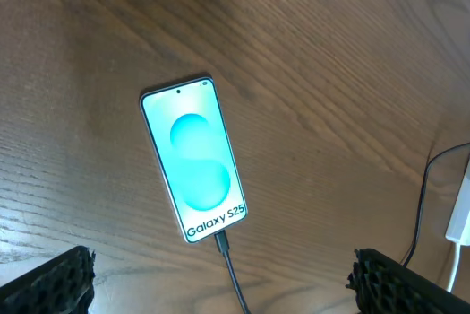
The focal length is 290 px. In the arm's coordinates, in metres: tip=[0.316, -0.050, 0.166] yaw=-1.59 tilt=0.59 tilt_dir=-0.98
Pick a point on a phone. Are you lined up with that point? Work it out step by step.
Phone: pixel (181, 106)
Going straight down, the gripper lands at: (123, 177)
Error right in the picture ≈ 0.049 m
Error up in the picture ≈ 0.060 m
Picture right, in the arm's axes = (cos(yaw), sin(yaw)) = (cos(-1.59), sin(-1.59)) = (-0.019, -1.000)
Picture up, in the arm's axes = (-sin(yaw), cos(yaw)) = (1.000, -0.019)
Move = error right · picture right + error up · picture up = 0.049 · (-0.019, -1.000) + 0.060 · (1.000, -0.019) = (0.059, -0.050) m
Goal = tip + move = (0.316, -0.050) + (0.059, -0.050) = (0.375, -0.100) m
Distance to move = √(0.059² + (-0.050)²) = 0.077 m
Lined up (within 0.02 m)? 0.077 ≥ 0.02, so no
